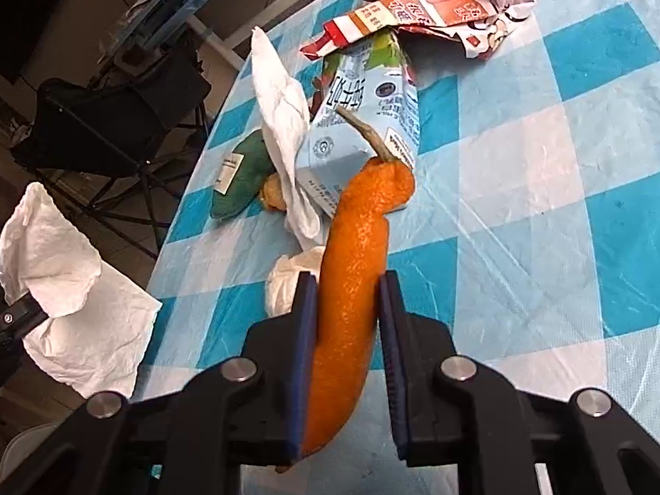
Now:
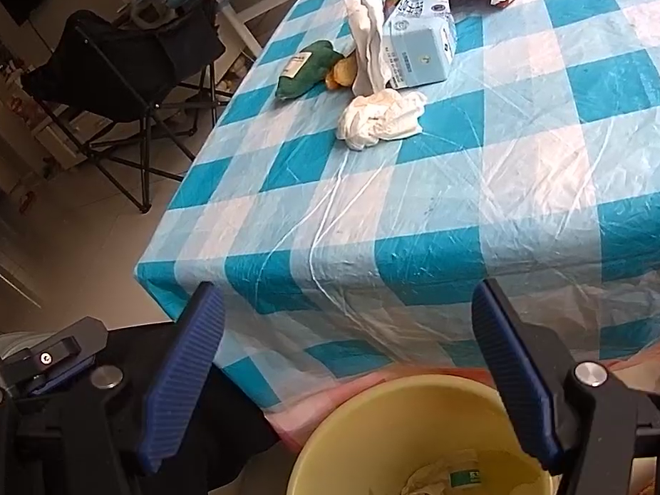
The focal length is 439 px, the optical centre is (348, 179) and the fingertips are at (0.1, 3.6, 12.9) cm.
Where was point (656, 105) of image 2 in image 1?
out of view
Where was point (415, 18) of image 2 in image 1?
[347, 121]
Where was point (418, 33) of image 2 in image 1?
[345, 160]
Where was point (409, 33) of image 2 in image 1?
[334, 161]
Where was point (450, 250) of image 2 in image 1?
out of view
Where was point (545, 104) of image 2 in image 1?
[551, 284]
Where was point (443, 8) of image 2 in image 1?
[394, 89]
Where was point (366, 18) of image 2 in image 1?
[285, 126]
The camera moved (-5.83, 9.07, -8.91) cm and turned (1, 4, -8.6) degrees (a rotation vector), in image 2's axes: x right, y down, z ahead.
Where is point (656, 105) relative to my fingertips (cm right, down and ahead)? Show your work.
Match in image 1: out of view, so can't triangulate
Depth by eye ~ 18.3 cm
Right of the camera ~ 15.9 cm
Down from the camera ~ -3.8 cm
From the fingertips = (right, down, depth) - fingertips = (15.9, -3.8, 18.3) - (0.1, 3.6, 12.9) = (15.8, -7.4, 5.4) cm
Between the fingers? no
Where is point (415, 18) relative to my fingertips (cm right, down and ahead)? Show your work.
Match in image 1: (347, 121)
Lens distortion: too large to triangulate
Depth by eye ~ 29.3 cm
Right of the camera ~ 4.7 cm
Down from the camera ~ -11.4 cm
From the fingertips = (right, down, depth) - fingertips = (4.7, -11.4, 29.3) - (0.1, 3.6, 12.9) = (4.6, -15.0, 16.4) cm
Between the fingers? no
